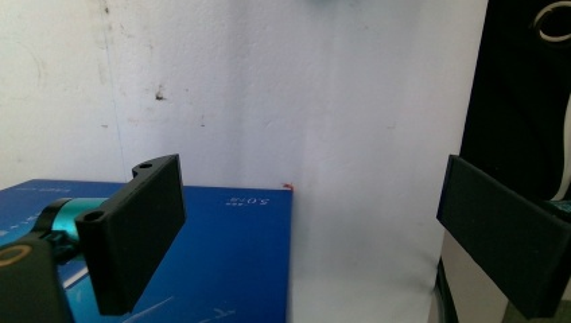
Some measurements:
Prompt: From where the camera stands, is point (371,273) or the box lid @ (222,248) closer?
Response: box lid @ (222,248)

